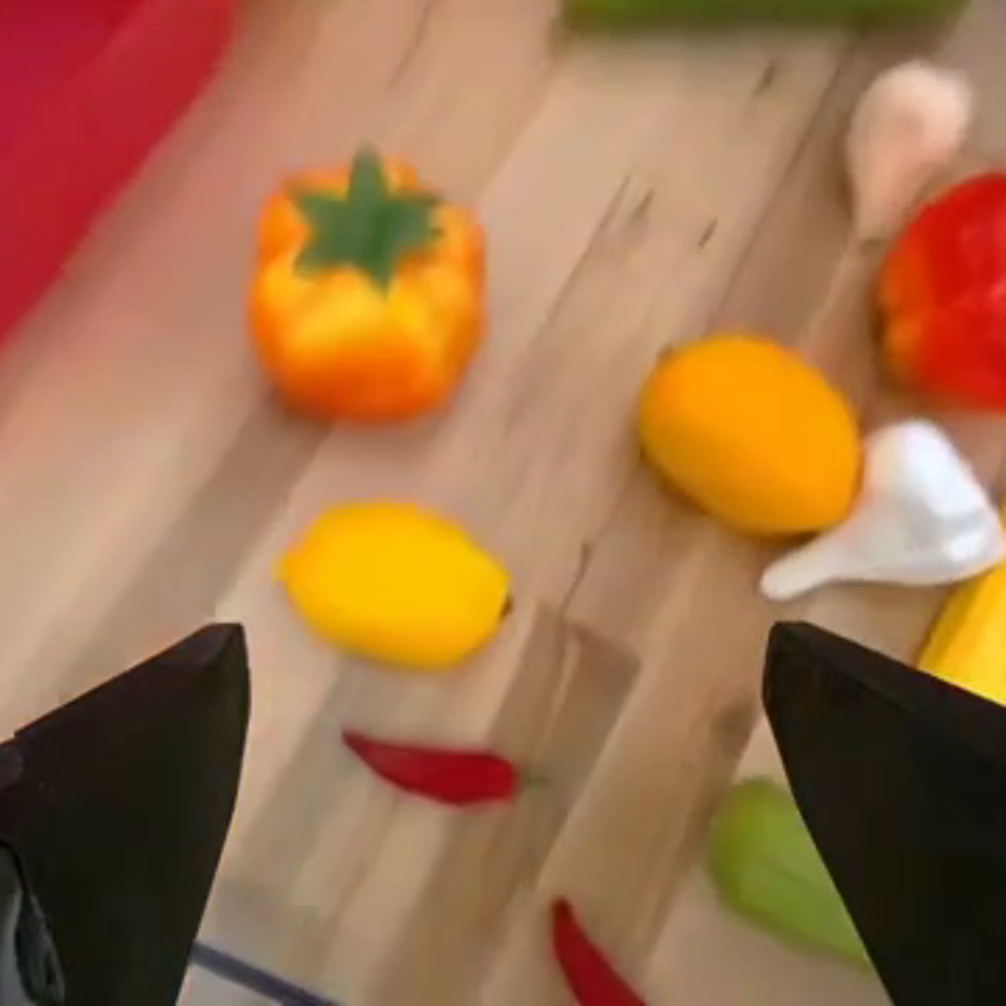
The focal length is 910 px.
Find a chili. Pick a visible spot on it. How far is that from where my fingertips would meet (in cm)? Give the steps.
Where the fingertips would meet: at (509, 671), depth: about 11.0 cm
Chili: at (431, 769), depth: about 28.3 cm
Ahead = object depth - fingertip depth = 28.3 - 11.0 = 17.3 cm
Right of the fingertips: about -0.8 cm
Down from the fingertips: about 6.1 cm
Total distance = sqrt(ahead^2 + right^2 + down^2) = sqrt(17.3^2 + (-0.8)^2 + 6.1^2) = 18.4 cm
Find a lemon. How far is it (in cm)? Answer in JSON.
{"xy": [395, 585], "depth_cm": 26.0}
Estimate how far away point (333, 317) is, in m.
0.256
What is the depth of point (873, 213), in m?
0.348
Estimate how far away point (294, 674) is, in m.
0.292
